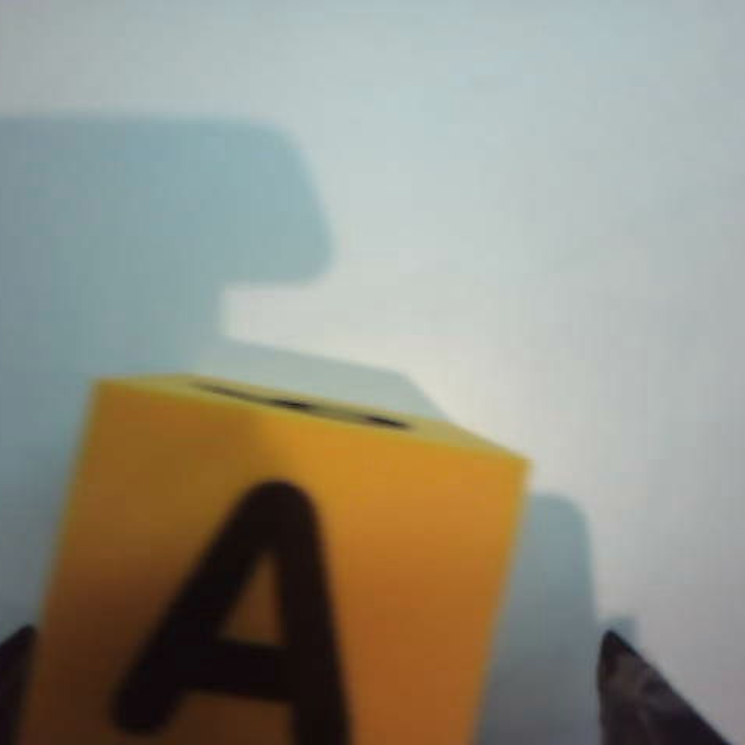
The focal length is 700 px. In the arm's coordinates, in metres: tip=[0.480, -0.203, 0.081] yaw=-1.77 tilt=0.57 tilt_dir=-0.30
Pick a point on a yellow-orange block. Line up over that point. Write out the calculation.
Yellow-orange block: at (283, 562)
Going straight down, the gripper lands at: (318, 656)
Offset right in the image ≈ -0.004 m
Offset up in the image ≈ 0.015 m
Image right, in the arm's axes = (cos(yaw), sin(yaw)) = (cos(-1.77), sin(-1.77)) = (-0.198, -0.980)
Image up, in the arm's axes = (-sin(yaw), cos(yaw)) = (0.980, -0.198)
Move = offset right * image right + offset up * image up = -0.004 * (-0.198, -0.980) + 0.015 * (0.980, -0.198) = (0.015, 0.001) m
Goal = tip + move = (0.480, -0.203) + (0.015, 0.001) = (0.495, -0.202) m
Distance to move = sqrt(0.015^2 + 0.001^2) = 0.015 m
Lined up to begin with (within 0.02 m)? 0.015 < 0.02, so yes
